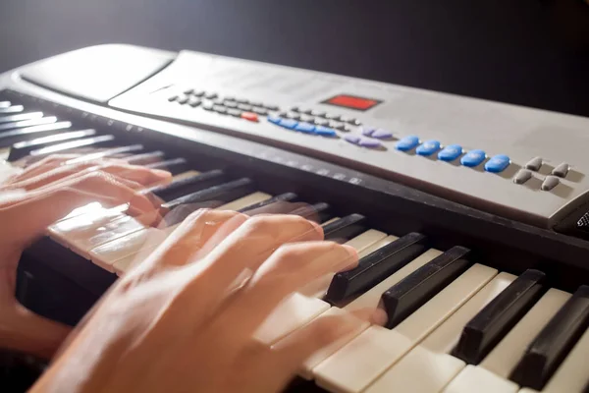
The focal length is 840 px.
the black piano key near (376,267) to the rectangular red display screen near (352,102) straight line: 23 centimetres
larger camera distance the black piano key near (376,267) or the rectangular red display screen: the rectangular red display screen
